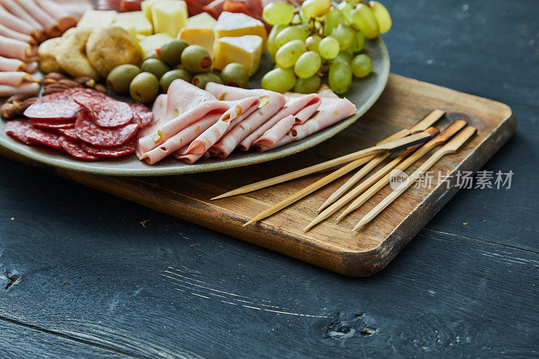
ok so the bamboo skewer seen at (331,163) and the cheese cube seen at (239,26), which one is further away from the camera in this shot
Answer:
The cheese cube
Determine whether the rolled ham slice seen at (318,120) is positioned at a distance of less than 9 in from the camera. (yes/no)
Answer:
No
Depth to the dark cured sausage slice seen at (103,133), please.
Answer:
20.5 in
Depth to the green grape seen at (279,80), please.
Answer:
22.6 in
Give the depth of the point at (418,164) relative to the camera.
Answer:
21.0 in
Could you estimate how far the green olive seen at (122,77) is from the camera?
Answer:
22.8 in
closer to camera: the point at (469,16) or the point at (244,133)?
Answer:
The point at (244,133)
What depth does the camera see the point at (32,34) at?
Answer:
25.1 in
